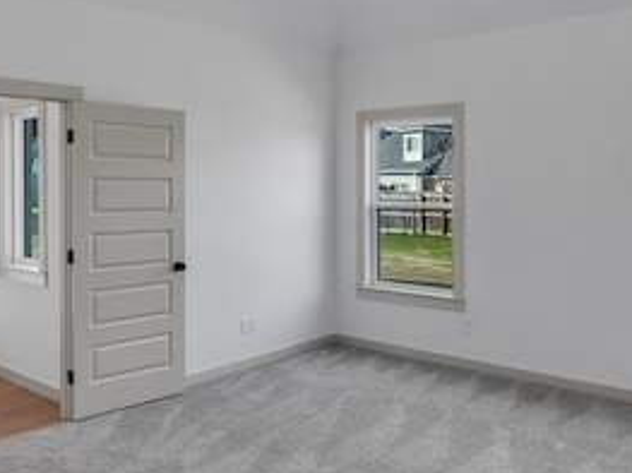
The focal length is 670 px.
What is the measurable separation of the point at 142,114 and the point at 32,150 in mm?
1260

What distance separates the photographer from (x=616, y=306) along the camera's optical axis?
15.3 feet

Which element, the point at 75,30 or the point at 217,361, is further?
the point at 217,361

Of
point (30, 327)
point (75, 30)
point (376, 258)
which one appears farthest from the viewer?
point (376, 258)

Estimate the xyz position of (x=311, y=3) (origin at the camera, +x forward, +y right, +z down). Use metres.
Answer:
(5.34, -0.04, -1.92)

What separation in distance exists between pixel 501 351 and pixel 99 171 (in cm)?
326

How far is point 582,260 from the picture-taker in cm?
478

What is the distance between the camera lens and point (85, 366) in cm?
434

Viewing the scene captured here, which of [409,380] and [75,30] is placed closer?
[75,30]

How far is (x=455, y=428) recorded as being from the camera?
4169 mm

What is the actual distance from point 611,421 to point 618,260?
1075mm

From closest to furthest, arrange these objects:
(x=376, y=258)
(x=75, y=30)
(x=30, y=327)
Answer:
(x=75, y=30) → (x=30, y=327) → (x=376, y=258)

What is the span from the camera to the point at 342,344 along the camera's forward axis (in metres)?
6.23

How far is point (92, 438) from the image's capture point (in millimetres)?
4041

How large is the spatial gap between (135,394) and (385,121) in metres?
3.06

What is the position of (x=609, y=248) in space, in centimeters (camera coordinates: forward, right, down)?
(465, 204, 7)

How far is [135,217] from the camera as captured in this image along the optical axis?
457 cm

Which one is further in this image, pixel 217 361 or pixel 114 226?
pixel 217 361

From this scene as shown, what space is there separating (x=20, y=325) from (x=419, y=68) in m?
3.77

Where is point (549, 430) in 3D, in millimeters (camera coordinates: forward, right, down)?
(4125, 1410, 1160)

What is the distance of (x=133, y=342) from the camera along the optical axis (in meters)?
4.59

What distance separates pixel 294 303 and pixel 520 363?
193cm

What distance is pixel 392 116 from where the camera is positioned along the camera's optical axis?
5.76 metres
